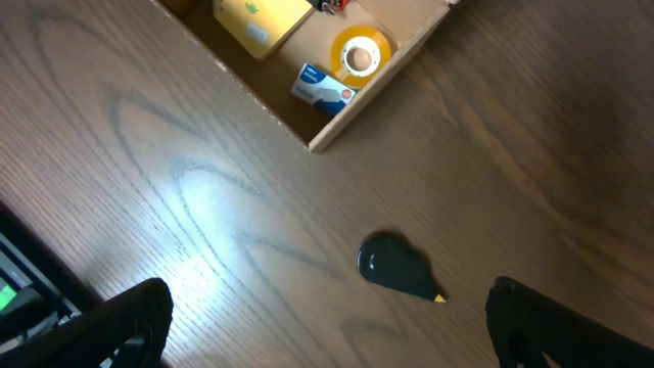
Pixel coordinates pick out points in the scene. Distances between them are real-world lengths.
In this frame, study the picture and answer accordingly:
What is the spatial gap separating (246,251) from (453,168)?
21.9cm

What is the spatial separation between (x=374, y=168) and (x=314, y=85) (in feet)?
0.317

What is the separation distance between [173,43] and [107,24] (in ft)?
0.226

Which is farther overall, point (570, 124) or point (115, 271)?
point (115, 271)

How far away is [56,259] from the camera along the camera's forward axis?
343mm

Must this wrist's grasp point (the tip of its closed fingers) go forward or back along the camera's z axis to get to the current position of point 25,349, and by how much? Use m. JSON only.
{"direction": "back", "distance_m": 0.034}

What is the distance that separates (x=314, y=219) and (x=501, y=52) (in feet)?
0.784

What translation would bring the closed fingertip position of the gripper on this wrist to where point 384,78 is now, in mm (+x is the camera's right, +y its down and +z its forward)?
(46, -113, 155)

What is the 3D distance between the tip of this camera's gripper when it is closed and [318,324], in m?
0.264

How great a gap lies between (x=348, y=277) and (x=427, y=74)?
212 mm

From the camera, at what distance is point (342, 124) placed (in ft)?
0.872

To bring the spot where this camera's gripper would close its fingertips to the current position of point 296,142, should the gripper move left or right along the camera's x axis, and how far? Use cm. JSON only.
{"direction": "left", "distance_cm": 2.6}

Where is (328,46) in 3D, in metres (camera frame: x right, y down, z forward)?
(0.004, -0.128, 0.313)

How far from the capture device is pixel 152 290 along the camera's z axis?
8.9 cm

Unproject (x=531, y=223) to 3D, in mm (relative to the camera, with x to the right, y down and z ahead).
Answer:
(202, 40, 320)

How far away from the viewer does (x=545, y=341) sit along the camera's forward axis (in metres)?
0.067

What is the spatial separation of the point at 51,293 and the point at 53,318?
24 mm

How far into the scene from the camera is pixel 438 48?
12.35 inches

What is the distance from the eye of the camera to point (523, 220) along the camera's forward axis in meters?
0.321

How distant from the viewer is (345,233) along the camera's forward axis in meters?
0.328

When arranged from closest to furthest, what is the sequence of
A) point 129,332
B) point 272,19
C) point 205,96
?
point 129,332
point 272,19
point 205,96

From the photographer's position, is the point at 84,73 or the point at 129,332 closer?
the point at 129,332

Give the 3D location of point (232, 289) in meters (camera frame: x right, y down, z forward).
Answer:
(-0.093, 0.109, 0.336)

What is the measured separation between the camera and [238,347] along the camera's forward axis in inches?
13.38

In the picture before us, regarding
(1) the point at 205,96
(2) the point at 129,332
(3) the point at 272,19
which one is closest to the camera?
(2) the point at 129,332

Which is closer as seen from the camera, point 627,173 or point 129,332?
point 129,332

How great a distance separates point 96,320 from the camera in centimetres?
7.0
